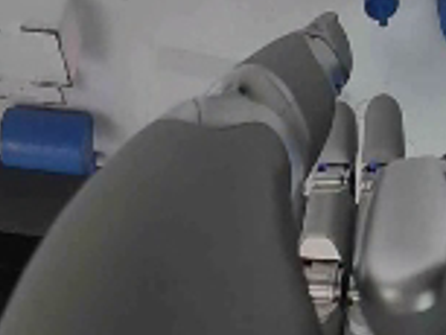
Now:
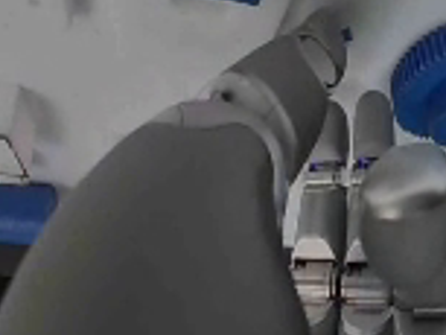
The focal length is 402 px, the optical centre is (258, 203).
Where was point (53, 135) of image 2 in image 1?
[98, 50]
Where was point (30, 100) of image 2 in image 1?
[80, 6]
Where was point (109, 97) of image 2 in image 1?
out of view
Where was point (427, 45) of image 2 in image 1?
out of view
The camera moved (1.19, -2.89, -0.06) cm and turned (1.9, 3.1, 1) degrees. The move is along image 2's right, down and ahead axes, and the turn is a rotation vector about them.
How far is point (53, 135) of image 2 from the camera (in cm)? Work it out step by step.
In image 1: (98, 50)
Lens distortion: too large to triangulate
Estimated depth ≈ 18.3 cm
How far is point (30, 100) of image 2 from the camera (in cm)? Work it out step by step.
In image 1: (80, 6)
Lens distortion: too large to triangulate
Estimated depth ≈ 15.7 cm
